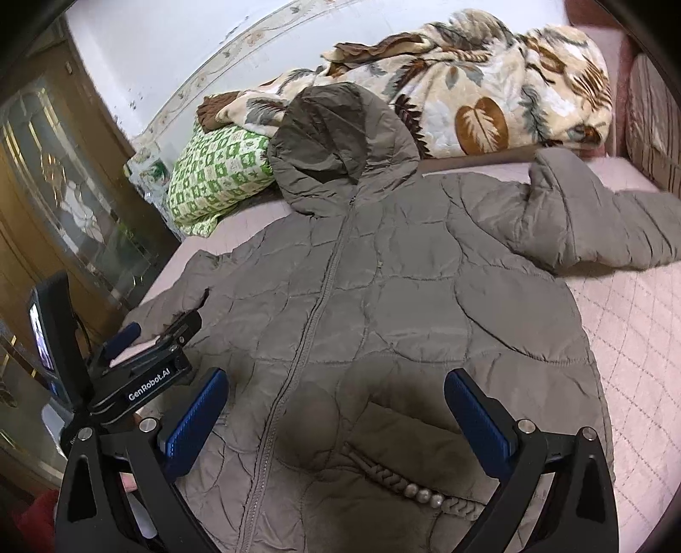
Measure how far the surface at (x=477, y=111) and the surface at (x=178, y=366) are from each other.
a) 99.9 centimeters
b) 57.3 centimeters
b
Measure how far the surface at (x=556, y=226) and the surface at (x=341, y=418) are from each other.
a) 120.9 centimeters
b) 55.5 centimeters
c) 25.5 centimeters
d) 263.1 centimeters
c
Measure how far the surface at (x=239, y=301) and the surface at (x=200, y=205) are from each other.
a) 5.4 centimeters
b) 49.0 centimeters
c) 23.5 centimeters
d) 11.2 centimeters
b
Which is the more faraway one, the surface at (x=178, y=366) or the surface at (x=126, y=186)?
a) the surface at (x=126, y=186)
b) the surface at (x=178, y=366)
a
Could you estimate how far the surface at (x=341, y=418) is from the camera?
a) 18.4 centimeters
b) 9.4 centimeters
a
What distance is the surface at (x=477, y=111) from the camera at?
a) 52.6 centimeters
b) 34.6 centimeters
b
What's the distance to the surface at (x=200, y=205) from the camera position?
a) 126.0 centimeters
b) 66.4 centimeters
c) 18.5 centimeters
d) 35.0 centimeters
b
